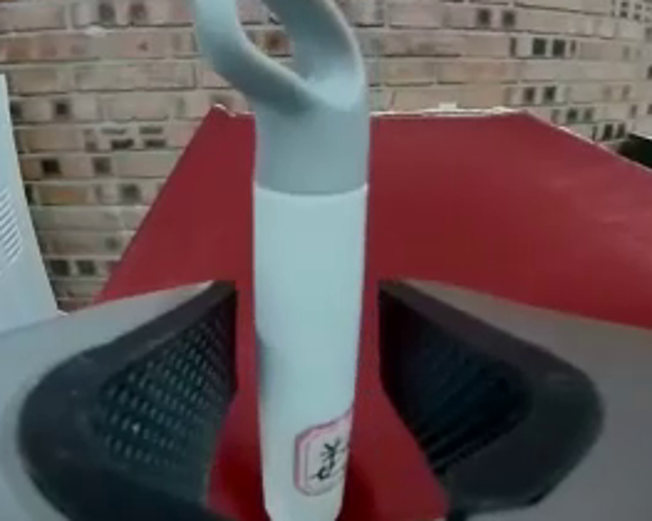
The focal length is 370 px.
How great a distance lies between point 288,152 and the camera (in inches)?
2.73

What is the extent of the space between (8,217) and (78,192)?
0.629 feet

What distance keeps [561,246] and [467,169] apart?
16.8 cm

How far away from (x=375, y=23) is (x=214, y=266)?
1.917 feet

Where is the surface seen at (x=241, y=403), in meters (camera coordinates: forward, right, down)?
(0.191, -0.039, 0.071)

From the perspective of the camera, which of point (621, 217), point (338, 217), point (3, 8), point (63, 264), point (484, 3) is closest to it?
point (338, 217)

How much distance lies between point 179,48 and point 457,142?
497 millimetres

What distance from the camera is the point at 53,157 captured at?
615 millimetres

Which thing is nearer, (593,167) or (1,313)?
(593,167)

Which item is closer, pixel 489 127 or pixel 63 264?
pixel 489 127

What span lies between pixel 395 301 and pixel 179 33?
64.5cm

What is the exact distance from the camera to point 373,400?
19.3 centimetres

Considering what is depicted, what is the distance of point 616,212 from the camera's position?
335 mm

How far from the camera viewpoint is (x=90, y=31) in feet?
1.612

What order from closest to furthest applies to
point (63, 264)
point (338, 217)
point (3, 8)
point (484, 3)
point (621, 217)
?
point (338, 217), point (621, 217), point (3, 8), point (484, 3), point (63, 264)

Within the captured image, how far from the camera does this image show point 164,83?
1.910 ft

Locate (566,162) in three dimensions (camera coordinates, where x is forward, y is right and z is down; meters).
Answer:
(0.445, 0.318, -0.106)

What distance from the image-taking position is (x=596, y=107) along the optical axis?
0.873 m

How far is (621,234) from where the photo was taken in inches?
11.97

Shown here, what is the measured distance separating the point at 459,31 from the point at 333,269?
783mm

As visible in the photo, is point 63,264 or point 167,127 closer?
point 167,127

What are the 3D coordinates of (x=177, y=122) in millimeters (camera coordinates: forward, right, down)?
(634, -280, -242)

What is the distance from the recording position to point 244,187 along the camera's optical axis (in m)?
0.369
